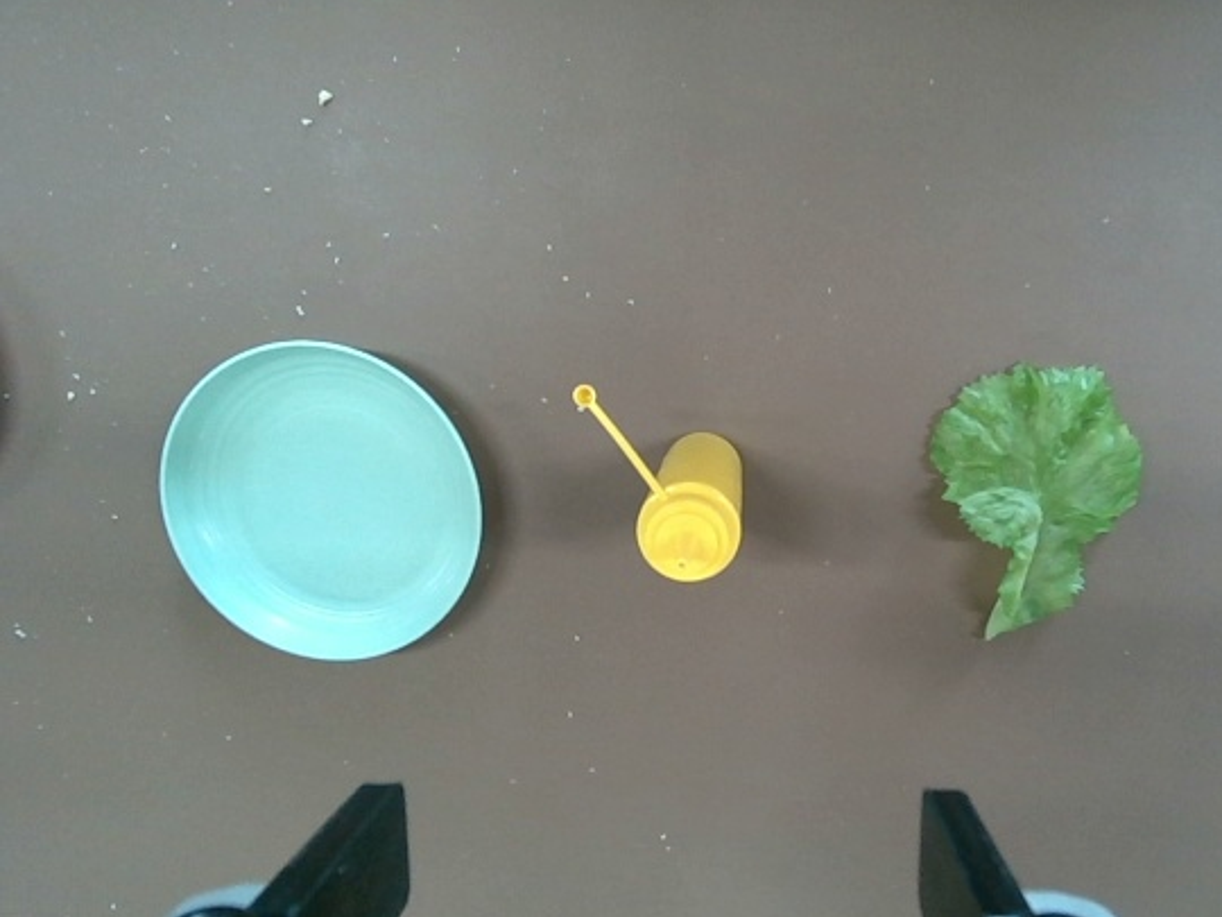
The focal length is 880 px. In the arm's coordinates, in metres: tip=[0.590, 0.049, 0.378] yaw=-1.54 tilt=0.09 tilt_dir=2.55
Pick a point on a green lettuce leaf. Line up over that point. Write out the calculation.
Green lettuce leaf: pixel (1033, 451)
Where the gripper would land: (727, 524)
Offset right in the image: about 0.175 m
Offset up in the image: about 0.012 m
Image right, in the arm's axes = (cos(yaw), sin(yaw)) = (cos(-1.54), sin(-1.54)) = (0.031, -1.000)
Image up, in the arm's axes = (-sin(yaw), cos(yaw)) = (1.000, 0.031)
Move = offset right * image right + offset up * image up = 0.175 * (0.031, -1.000) + 0.012 * (1.000, 0.031) = (0.017, -0.175) m
Goal = tip + move = (0.590, 0.049) + (0.017, -0.175) = (0.607, -0.126) m
Length of the move = sqrt(0.017^2 + (-0.175)^2) = 0.176 m
Lined up before moving (within 0.02 m)? 0.176 >= 0.02, so no
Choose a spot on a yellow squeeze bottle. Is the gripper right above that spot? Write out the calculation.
Yellow squeeze bottle: pixel (691, 530)
Where the gripper would land: (727, 524)
Offset right in the image: about -0.016 m
Offset up in the image: about -0.002 m
Image right, in the arm's axes = (cos(yaw), sin(yaw)) = (cos(-1.54), sin(-1.54)) = (0.031, -1.000)
Image up, in the arm's axes = (-sin(yaw), cos(yaw)) = (1.000, 0.031)
Move = offset right * image right + offset up * image up = -0.016 * (0.031, -1.000) + (-0.002) * (1.000, 0.031) = (-0.002, 0.016) m
Goal = tip + move = (0.590, 0.049) + (-0.002, 0.016) = (0.588, 0.065) m
Length of the move = sqrt((-0.002)^2 + 0.016^2) = 0.016 m
Lined up (within 0.02 m)? 0.016 < 0.02, so yes
